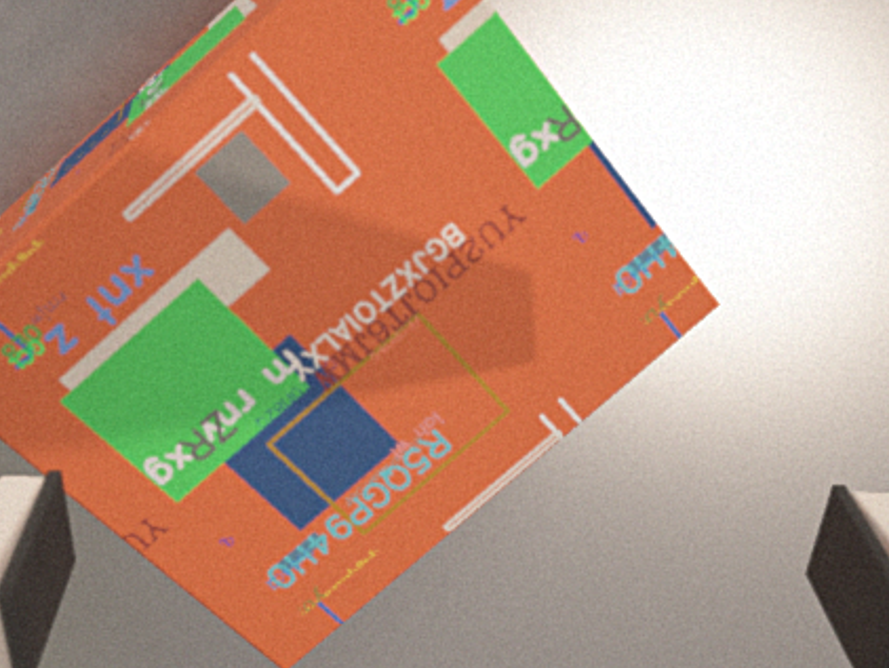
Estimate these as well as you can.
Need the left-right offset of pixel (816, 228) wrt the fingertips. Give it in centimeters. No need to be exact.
Best guess: 9 cm right.
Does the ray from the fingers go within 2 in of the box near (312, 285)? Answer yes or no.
yes
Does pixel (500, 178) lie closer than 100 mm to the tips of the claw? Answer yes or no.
yes
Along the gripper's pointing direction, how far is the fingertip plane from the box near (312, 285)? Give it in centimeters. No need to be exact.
Roughly 4 cm.
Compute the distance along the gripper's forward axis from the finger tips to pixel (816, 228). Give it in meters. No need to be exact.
Around 0.10 m to go.
